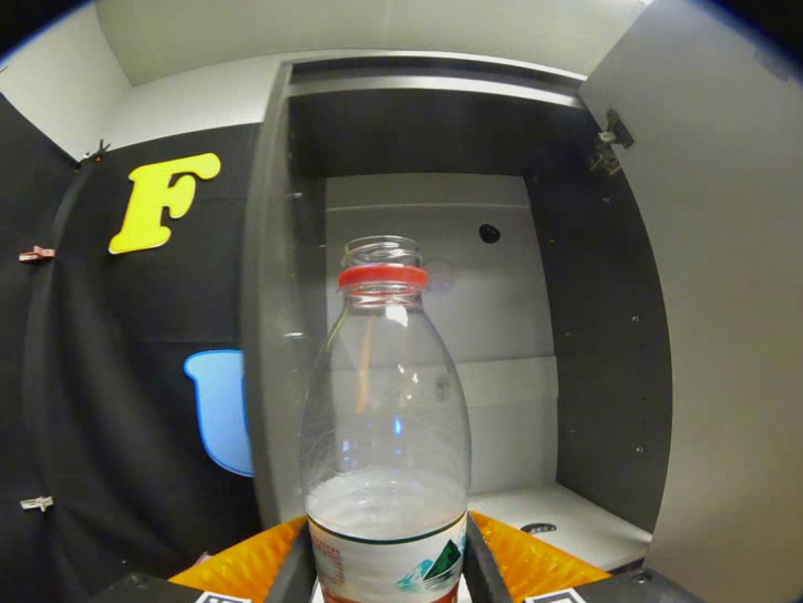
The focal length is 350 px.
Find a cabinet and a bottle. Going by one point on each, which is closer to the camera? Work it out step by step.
Cabinet: pixel (455, 312), depth: about 53.5 cm
Bottle: pixel (387, 467), depth: about 9.7 cm
Compare the depths: 9.7 < 53.5
Closer: bottle
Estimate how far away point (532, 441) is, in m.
0.515
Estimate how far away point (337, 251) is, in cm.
54.6
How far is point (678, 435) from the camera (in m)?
0.236
